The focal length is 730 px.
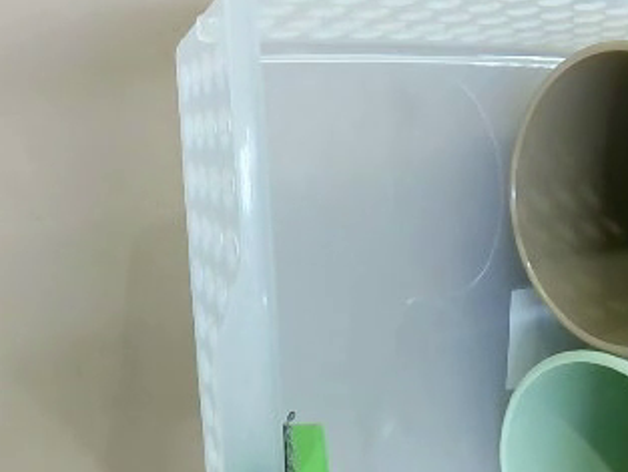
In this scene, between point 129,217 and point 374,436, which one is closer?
point 129,217

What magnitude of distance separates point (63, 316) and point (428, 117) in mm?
139

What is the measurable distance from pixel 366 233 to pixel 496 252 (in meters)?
0.05

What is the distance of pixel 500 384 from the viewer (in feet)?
0.89

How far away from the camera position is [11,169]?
0.21 meters

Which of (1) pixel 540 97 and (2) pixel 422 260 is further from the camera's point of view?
(2) pixel 422 260

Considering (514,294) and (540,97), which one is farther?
(514,294)

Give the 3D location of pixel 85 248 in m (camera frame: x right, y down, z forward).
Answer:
(-0.073, 0.003, 0.224)

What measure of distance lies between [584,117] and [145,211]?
0.15 metres

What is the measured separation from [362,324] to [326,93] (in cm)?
7.9

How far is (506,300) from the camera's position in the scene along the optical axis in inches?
10.39

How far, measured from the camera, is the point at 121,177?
0.22 m

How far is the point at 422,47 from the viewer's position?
0.23m

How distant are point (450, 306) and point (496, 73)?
0.278 feet

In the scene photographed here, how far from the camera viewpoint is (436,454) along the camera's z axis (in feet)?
0.87

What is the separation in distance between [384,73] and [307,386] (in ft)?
0.36

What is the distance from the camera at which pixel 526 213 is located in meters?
0.23

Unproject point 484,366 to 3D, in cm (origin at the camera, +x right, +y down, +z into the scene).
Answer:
(6.5, 4.8, 26.6)

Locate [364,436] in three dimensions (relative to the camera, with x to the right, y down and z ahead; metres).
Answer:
(0.019, 0.072, 0.256)

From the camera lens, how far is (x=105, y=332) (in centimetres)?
23.0

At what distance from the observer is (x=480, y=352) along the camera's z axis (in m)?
0.26
